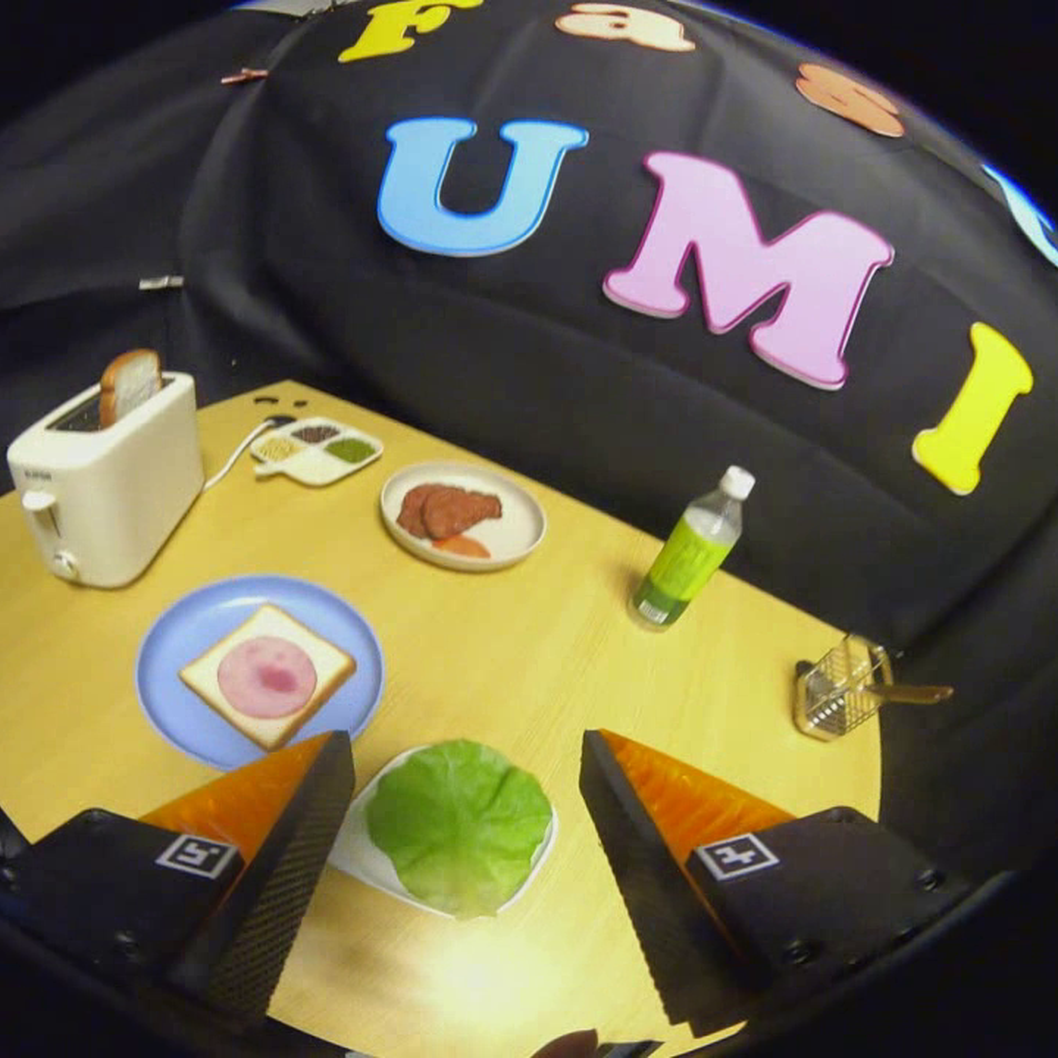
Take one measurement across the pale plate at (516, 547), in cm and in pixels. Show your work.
Actual size ≈ 20.0 cm
Opposite edges: (379, 504), (546, 531)
Size in the image = sqrt((546 - 379)^2 + (531 - 504)^2) = 169 px
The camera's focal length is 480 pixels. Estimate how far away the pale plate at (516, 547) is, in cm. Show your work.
Depth = focal length * actual size / size in the image = 480 * 20.0 / 169 = 56.8 cm
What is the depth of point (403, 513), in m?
0.542
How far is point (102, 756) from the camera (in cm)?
24.3
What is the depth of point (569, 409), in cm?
66.9
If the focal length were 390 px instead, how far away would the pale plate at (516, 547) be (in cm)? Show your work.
Depth = focal length * actual size / size in the image = 390 * 20.0 / 169 = 46.2 cm
